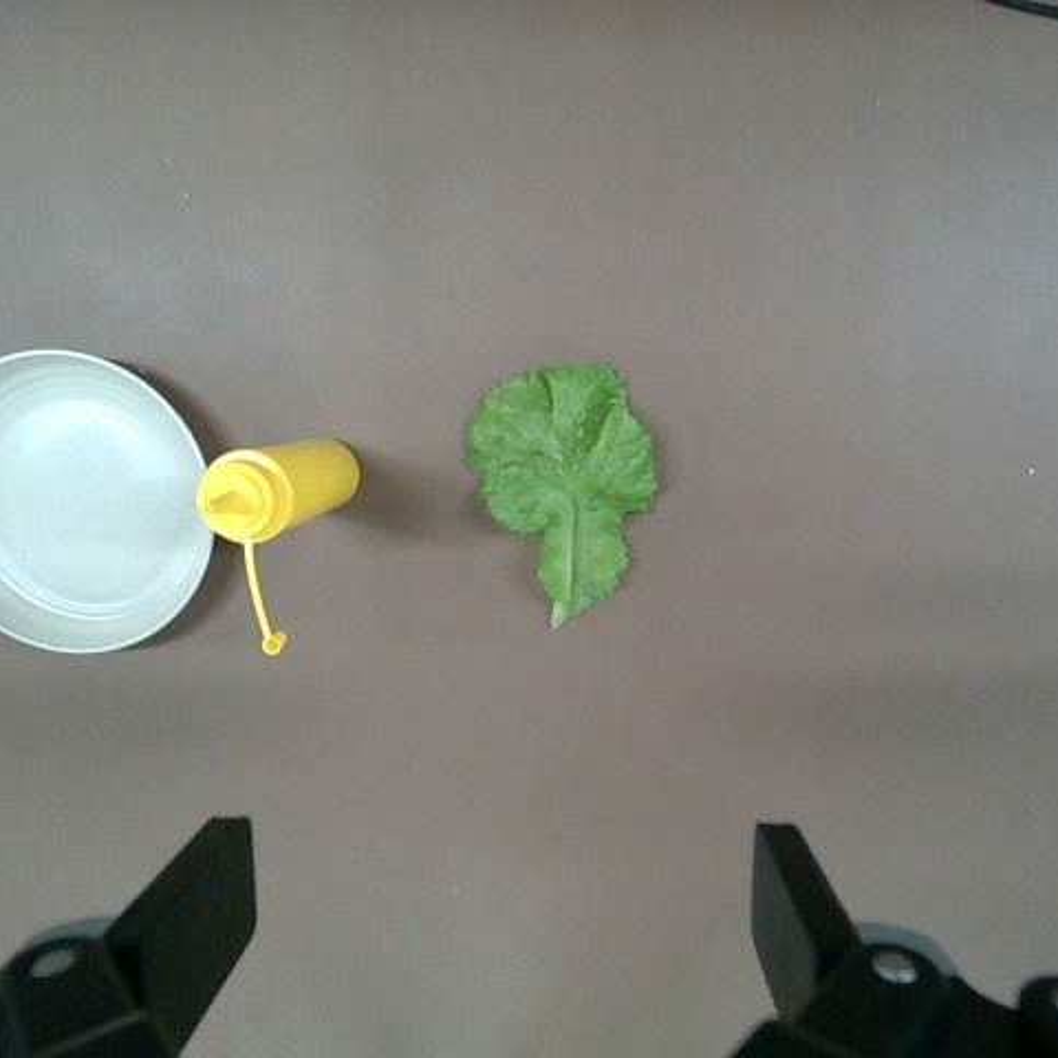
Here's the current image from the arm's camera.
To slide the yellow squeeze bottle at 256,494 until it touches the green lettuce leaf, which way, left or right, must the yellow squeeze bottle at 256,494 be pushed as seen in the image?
right
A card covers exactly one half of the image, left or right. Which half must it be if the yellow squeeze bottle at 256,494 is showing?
right
